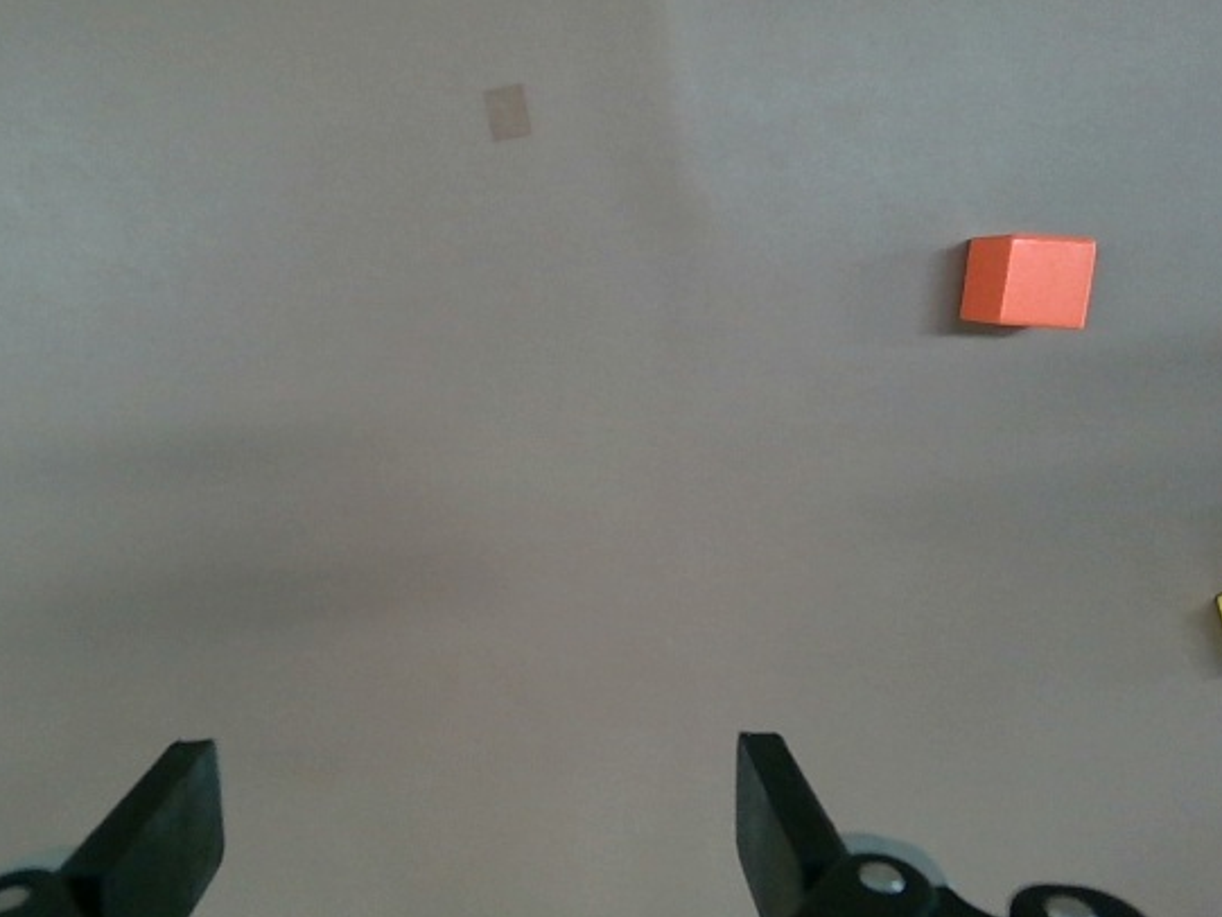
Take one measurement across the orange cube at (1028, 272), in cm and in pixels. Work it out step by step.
Actual size ≈ 4.9 cm
Opposite edges: (1024, 326), (1031, 236)
Apparent size = √((1031 − 1024)² + (326 − 236)²) = 90 px
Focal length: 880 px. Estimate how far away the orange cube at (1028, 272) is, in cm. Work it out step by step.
Depth = focal length × actual size / apparent size = 880 × 4.9 / 90 = 47.9 cm
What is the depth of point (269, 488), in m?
0.543
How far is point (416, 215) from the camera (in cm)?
51.5
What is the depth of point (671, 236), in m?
0.518
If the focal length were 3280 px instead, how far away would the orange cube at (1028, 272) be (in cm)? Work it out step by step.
Depth = focal length × actual size / apparent size = 3280 × 4.9 / 90 = 178.6 cm
